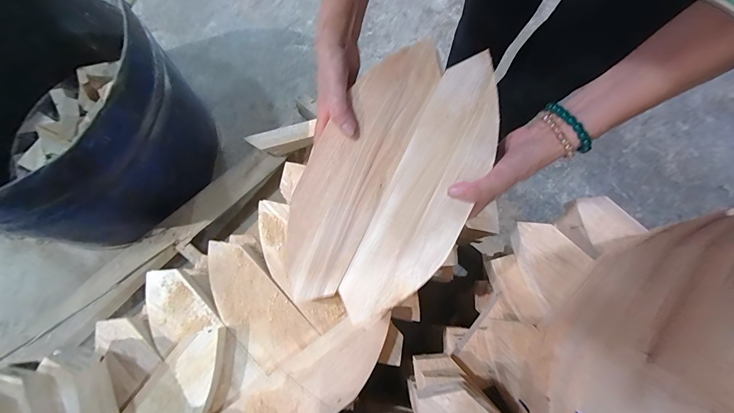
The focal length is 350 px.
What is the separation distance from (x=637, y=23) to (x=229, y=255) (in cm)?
64.8

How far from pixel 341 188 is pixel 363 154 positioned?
0.151 ft

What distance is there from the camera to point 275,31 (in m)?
1.115

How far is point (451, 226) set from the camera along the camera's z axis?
14.96 inches

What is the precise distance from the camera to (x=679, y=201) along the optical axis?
97.8 centimetres

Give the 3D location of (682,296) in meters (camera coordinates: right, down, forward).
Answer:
(0.268, 0.076, 0.294)

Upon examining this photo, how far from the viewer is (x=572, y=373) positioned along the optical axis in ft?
1.134

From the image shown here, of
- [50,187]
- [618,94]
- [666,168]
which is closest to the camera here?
[618,94]

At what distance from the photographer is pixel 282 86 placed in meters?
1.067

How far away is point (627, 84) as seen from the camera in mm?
326

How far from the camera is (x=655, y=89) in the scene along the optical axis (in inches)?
12.26

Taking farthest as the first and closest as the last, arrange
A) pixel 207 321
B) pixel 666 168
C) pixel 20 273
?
1. pixel 666 168
2. pixel 20 273
3. pixel 207 321

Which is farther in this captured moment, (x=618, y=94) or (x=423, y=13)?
(x=423, y=13)

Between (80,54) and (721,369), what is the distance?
1642mm

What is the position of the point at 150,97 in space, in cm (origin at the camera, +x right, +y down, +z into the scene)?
(-65.0, -32.8, 103.9)

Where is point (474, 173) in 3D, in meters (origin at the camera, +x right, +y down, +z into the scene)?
(0.118, -0.036, 0.379)

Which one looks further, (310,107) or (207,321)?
(310,107)

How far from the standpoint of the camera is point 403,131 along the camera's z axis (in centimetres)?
39.7

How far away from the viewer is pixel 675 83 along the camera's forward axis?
304mm

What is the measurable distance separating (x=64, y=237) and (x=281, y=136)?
51.3cm

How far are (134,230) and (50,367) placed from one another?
490 millimetres

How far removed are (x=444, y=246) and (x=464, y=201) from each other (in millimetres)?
54

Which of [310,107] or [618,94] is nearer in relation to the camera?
[618,94]
